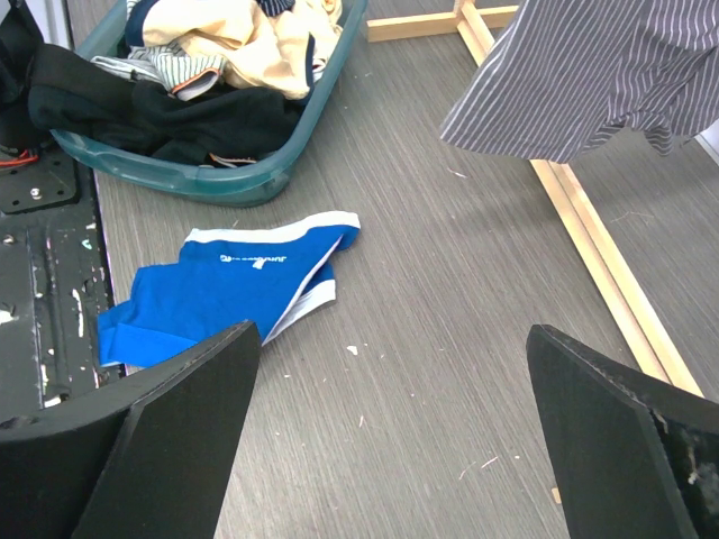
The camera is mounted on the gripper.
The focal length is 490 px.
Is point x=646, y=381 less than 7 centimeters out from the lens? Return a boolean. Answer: False
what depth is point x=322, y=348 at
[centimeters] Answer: 44.9
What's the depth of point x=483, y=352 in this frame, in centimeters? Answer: 45.0
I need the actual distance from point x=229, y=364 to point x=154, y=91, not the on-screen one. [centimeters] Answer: 38.8
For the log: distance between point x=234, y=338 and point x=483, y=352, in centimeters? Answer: 35.6
